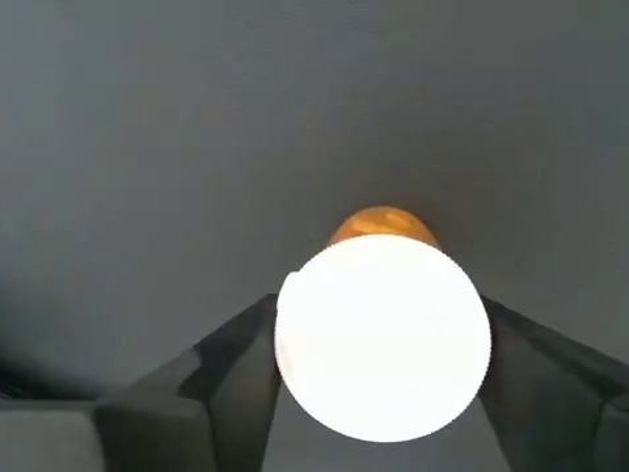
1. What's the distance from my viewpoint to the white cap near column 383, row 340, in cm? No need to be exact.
8 cm
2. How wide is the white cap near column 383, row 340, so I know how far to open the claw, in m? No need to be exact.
0.04 m
